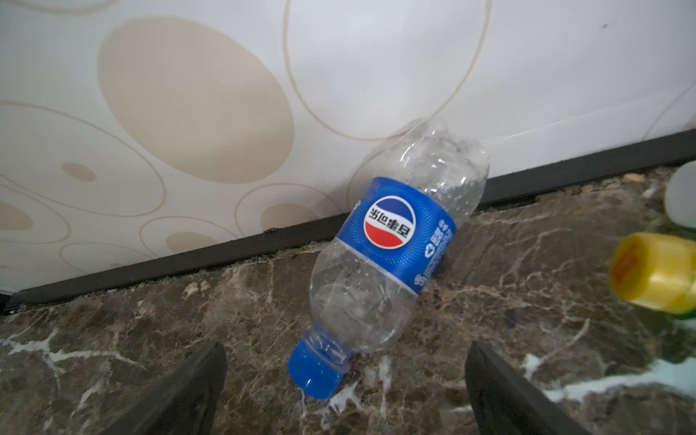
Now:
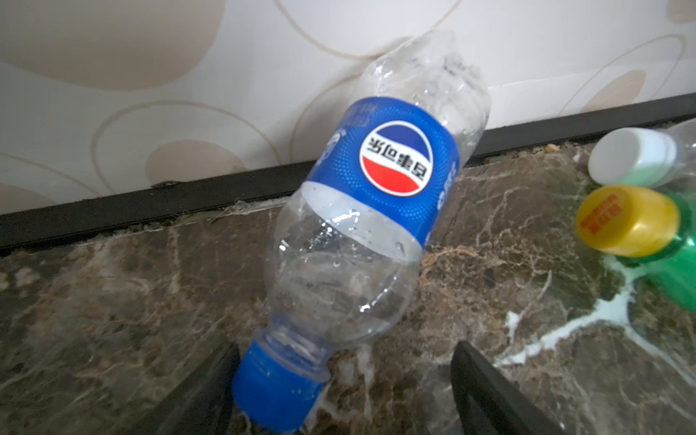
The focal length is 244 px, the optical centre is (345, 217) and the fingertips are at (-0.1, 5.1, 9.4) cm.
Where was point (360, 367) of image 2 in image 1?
[380, 375]
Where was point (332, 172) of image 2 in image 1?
[347, 232]
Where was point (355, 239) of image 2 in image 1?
[358, 277]
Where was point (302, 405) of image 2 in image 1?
[328, 382]
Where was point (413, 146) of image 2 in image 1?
[400, 213]
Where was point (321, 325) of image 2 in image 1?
[342, 333]
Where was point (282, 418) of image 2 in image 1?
[315, 390]
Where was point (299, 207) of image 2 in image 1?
[328, 253]
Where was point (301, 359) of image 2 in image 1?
[331, 355]
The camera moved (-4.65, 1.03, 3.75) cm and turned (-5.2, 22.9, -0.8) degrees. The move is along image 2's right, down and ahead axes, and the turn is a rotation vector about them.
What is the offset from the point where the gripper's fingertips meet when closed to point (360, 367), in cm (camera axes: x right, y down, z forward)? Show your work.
Same point in image 1: (380, 375)
Lens distortion: small
With the camera's turn undone = (380, 375) rotated by (5.2, -22.9, 0.8) degrees = (279, 348)
Shift in x = 279 - 360 = -81 px
Pixels from centre = 279 - 345 = -66 px
Depth = (focal length * move right - pixels from centre * move ahead) / shift = (244 * (-4.65) - (-66) * 3.75) / (-81) = (-1134.6 - (-247.5)) / (-81) = -887.1 / (-81) = 11.0 cm
Right of the camera: about 0.7 cm
Down from the camera: about 6.4 cm
Offset = (right, down, depth) - fingertips = (0.7, 6.4, 11.0) - (-0.1, 5.1, 9.4) = (0.8, 1.3, 1.6) cm
Between the fingers? maybe
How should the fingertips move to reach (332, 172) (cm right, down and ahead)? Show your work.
Same point in image 1: (347, 232)
Lens distortion: small
With the camera's turn undone = (347, 232) rotated by (5.2, -22.9, 0.8) degrees = (244, 209)
Shift in x = 244 - 332 = -88 px
Pixels from centre = 244 - 345 = -101 px
Depth = (focal length * move right - pixels from centre * move ahead) / shift = (244 * (-4.65) - (-101) * 3.75) / (-88) = (-1134.6 - (-378.75)) / (-88) = -755.85 / (-88) = 8.6 cm
Right of the camera = (x - centre x) * depth / focal length = (332 - 345) * 8.6 / 244 = -0.5 cm
Down from the camera = (y - centre y) * depth / focal length = (172 - 217) * 8.6 / 244 = -1.6 cm
Offset = (right, down, depth) - fingertips = (-0.5, -1.6, 8.6) - (-0.1, 5.1, 9.4) = (-0.4, -6.7, -0.8) cm
Between the fingers? no
